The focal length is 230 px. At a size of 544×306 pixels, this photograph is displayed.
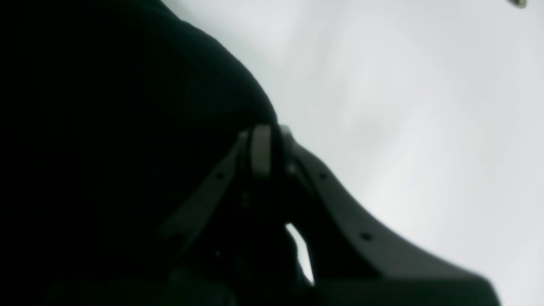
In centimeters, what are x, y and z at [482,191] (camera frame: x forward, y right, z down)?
(25.7, 23.4, 4.3)

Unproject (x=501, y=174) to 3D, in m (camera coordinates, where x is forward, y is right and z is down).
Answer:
(0.259, 0.258, 0.024)

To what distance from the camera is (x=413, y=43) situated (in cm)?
26.7

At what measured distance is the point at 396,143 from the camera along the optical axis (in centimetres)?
25.4

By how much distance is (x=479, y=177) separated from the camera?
0.257m

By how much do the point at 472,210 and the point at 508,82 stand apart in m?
0.154

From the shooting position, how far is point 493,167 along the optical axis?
259 mm

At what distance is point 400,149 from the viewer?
0.253m

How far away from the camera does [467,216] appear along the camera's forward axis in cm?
25.4

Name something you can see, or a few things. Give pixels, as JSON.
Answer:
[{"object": "black fabric", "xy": [227, 91]}]

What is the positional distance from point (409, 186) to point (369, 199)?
0.046 m

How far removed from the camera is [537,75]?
0.876ft

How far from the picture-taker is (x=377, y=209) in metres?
0.248
